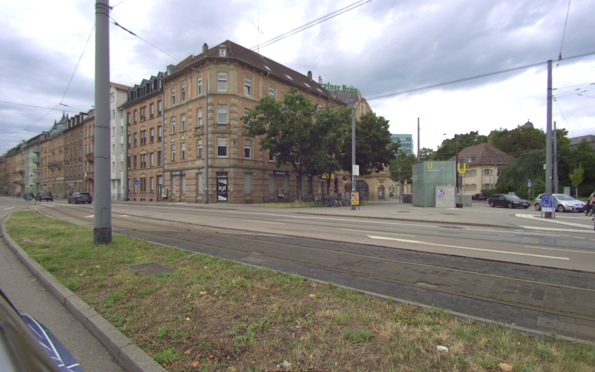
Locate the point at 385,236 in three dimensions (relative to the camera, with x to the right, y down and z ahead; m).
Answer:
(3.12, 1.70, 10.41)

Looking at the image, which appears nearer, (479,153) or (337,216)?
(337,216)

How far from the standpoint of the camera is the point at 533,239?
31.9 feet

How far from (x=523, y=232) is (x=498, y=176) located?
59.5m

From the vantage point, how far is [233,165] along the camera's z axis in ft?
110

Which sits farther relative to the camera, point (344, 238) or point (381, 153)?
point (381, 153)

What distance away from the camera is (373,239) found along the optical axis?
9.74 m

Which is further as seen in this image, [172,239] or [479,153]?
[479,153]

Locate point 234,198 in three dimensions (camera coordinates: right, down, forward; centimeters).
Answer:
(-638, 146, 3358)

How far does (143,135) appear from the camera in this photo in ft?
145

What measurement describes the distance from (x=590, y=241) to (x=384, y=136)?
97.4 feet

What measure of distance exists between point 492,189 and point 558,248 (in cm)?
6446

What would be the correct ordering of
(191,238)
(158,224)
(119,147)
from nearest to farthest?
(191,238) → (158,224) → (119,147)

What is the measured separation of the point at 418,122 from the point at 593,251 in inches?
1745

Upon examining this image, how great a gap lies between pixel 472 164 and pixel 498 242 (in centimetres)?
6954

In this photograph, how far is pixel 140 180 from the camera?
4483 cm

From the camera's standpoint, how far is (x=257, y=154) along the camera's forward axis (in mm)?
36260

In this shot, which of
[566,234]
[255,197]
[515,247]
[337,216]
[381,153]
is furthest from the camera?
[381,153]

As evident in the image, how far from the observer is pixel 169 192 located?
39136 mm

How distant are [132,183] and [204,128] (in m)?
19.7

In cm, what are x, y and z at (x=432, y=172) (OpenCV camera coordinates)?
(1260, -109, 2784)

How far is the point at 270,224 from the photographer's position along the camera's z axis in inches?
565

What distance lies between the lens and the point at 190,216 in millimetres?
19789
